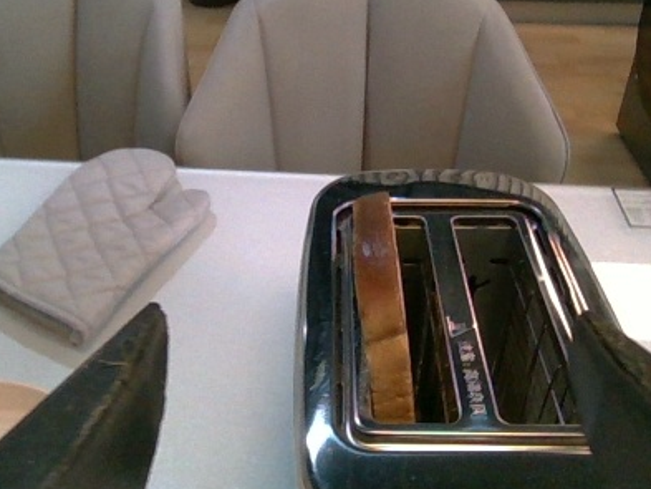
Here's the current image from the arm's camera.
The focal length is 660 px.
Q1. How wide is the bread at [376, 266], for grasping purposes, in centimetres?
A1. 2.1 centimetres

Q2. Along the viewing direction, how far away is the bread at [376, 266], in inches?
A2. 13.2 inches

